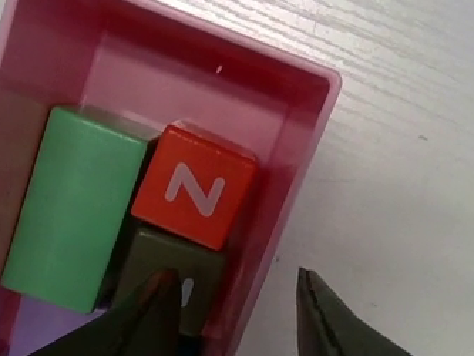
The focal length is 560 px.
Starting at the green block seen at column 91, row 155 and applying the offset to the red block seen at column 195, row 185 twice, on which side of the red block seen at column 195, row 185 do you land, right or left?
right
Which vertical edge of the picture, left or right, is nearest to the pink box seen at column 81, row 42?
left
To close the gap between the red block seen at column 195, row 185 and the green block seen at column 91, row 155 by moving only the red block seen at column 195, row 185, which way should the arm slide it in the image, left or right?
left
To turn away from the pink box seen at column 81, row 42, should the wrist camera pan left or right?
right
